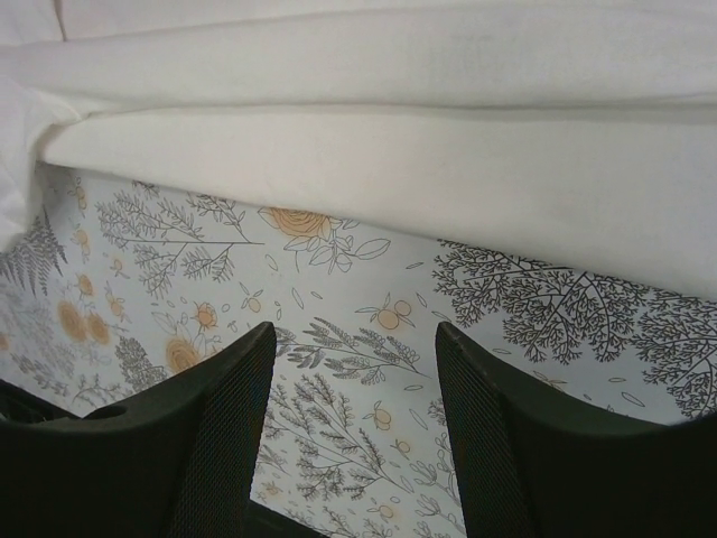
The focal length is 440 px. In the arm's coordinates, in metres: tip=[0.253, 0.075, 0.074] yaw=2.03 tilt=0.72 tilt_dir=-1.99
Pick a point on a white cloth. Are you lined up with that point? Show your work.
White cloth: pixel (603, 187)
Spot straight below the gripper: (425, 275)
Error right in the picture ≈ 0.066 m
Error up in the picture ≈ 0.045 m
Picture right, in the arm's axes = (cos(yaw), sin(yaw)) = (cos(2.03), sin(2.03)) = (-0.443, 0.896)
Picture up, in the arm's axes = (-sin(yaw), cos(yaw)) = (-0.896, -0.443)
Move = error right × picture right + error up × picture up = 0.066 × (-0.443, 0.896) + 0.045 × (-0.896, -0.443) = (-0.070, 0.039) m
Target = tip + move = (0.253, 0.075) + (-0.070, 0.039) = (0.183, 0.114) m
Distance to move = √((-0.070)² + 0.039²) = 0.080 m
Lined up (within 0.02 m)? 0.080 ≥ 0.02, so no
